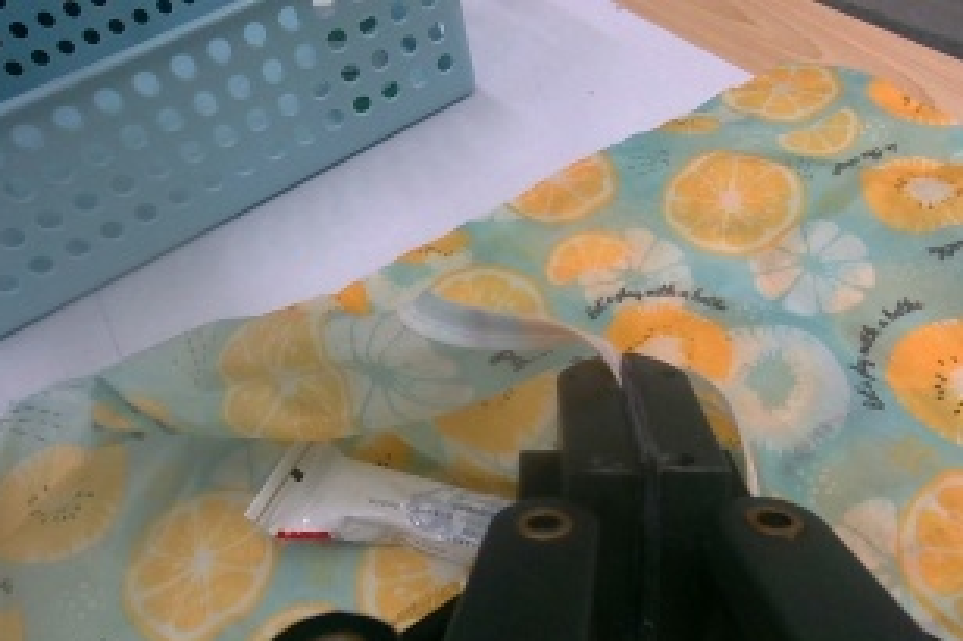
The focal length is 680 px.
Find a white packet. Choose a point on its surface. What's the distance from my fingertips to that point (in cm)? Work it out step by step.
Where the fingertips would meet: pixel (609, 414), depth ≈ 11.2 cm
White packet: pixel (329, 495), depth ≈ 20.0 cm
Ahead = object depth − fingertip depth = 20.0 − 11.2 = 8.8 cm
Right of the fingertips ≈ -7.5 cm
Down from the fingertips ≈ 2.9 cm
Distance = √(ahead² + right² + down²) = √(8.8² + (-7.5)² + 2.9²) = 11.9 cm
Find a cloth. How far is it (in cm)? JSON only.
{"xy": [936, 323], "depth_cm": 22.2}
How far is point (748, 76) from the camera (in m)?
0.32
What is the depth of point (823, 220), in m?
0.25
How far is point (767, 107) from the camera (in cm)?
29.0
